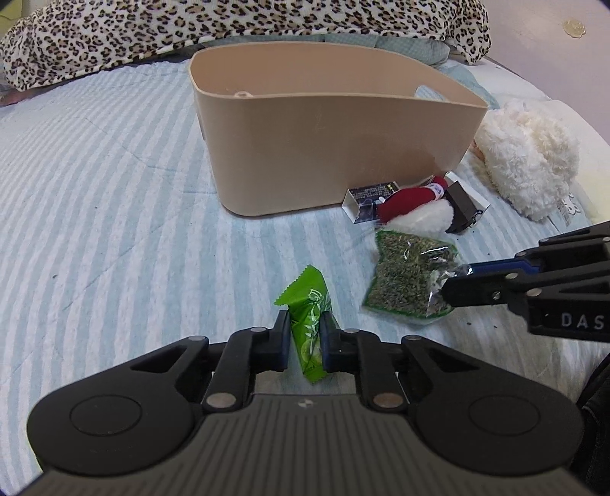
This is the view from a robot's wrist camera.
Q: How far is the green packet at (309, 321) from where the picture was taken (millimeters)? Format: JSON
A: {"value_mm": 142}
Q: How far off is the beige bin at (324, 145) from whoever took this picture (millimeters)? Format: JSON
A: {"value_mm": 197}
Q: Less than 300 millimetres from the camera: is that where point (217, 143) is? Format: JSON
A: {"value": true}
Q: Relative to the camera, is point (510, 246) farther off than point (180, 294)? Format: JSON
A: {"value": true}
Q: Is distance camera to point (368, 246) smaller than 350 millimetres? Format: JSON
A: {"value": true}
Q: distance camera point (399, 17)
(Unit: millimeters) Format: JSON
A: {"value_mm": 503}
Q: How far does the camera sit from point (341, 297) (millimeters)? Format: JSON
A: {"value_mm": 202}
